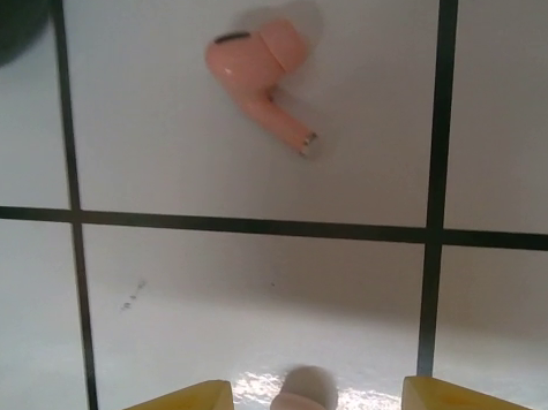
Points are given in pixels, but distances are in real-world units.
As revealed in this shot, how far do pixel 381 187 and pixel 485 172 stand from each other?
2.4cm

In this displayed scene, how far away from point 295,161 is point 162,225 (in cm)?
4.2

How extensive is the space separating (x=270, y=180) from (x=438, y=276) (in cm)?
4.8

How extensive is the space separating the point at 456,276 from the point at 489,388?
1.18 inches

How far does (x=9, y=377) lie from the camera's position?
0.499 ft

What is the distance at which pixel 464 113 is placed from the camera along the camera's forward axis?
0.330ft

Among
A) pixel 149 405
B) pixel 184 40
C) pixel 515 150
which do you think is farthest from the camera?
pixel 184 40

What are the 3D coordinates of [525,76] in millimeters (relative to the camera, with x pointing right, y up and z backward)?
(54, 28, -96)

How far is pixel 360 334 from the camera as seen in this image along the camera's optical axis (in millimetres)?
114

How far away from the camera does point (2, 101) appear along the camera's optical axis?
0.137 meters

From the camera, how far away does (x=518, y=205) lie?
0.099 metres

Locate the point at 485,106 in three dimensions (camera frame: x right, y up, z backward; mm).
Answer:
(47, 22, -99)

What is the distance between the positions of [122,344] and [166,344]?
1.5cm

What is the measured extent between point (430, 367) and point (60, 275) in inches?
4.31

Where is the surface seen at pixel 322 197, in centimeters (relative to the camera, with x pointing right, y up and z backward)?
(1.2, 0.2, -11.3)

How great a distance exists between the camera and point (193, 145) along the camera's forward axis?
0.121m

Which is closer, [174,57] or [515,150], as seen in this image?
[515,150]

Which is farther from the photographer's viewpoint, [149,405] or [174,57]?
[174,57]

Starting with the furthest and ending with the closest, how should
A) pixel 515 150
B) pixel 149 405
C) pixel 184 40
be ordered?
pixel 184 40, pixel 515 150, pixel 149 405

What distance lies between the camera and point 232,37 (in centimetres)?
10.4

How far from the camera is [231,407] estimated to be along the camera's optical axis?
91 millimetres

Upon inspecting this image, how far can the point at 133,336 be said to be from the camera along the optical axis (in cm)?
13.5
